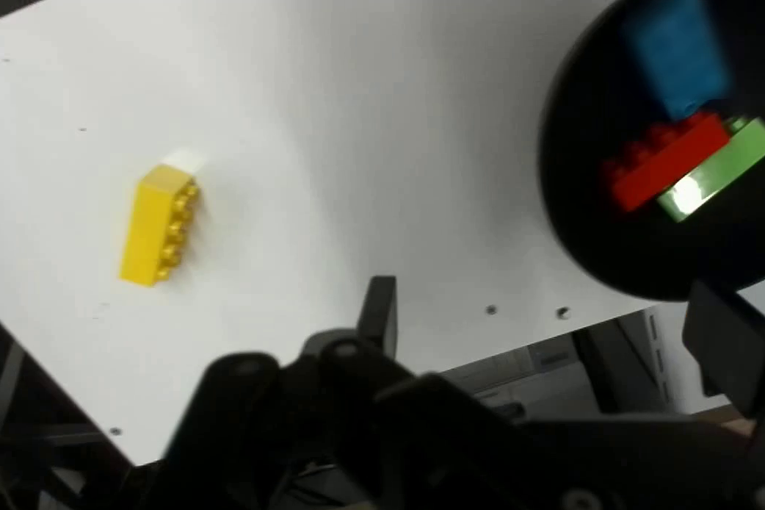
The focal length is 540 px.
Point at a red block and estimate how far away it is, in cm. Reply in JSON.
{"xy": [659, 159], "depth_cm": 28.5}
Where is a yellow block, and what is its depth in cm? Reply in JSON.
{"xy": [166, 193], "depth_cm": 28.6}
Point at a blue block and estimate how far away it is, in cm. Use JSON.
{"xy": [669, 30], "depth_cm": 25.5}
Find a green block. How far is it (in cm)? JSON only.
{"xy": [753, 140], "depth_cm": 27.8}
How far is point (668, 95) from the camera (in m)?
0.276
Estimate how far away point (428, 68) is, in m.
0.293
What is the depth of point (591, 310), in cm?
37.6
